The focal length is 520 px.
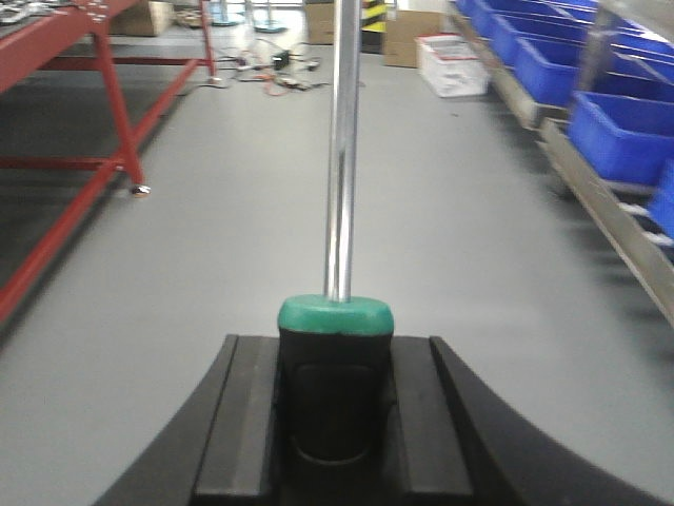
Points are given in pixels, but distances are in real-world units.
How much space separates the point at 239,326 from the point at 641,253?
1160mm

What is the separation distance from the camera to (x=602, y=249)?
1.975m

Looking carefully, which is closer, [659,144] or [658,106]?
[659,144]

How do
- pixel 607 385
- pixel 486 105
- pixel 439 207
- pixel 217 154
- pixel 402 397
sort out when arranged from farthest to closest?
1. pixel 486 105
2. pixel 217 154
3. pixel 439 207
4. pixel 607 385
5. pixel 402 397

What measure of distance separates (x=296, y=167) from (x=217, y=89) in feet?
3.696

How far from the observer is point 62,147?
2666mm

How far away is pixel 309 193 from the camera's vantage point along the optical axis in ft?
7.475

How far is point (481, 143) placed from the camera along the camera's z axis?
2.715 metres

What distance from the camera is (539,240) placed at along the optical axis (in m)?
2.021

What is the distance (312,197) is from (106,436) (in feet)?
4.061

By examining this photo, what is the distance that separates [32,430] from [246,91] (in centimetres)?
236.5

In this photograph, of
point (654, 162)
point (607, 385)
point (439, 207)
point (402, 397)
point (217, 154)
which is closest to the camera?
point (402, 397)

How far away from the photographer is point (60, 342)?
1.572 m

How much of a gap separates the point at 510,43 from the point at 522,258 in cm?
116.2

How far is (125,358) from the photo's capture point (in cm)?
152.2

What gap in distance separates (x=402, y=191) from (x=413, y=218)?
21.7 centimetres

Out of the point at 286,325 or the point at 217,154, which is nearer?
the point at 286,325

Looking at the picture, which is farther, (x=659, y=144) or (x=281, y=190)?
(x=281, y=190)

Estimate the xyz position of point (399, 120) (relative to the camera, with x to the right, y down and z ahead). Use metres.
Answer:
(0.358, -0.644, 2.931)

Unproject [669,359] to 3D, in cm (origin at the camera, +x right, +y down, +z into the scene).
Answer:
(97.8, 36.7, 154.1)

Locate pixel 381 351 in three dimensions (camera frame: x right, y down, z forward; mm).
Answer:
(10, 25, 111)

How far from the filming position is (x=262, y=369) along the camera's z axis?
0.107 metres

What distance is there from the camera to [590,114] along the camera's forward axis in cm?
172.9
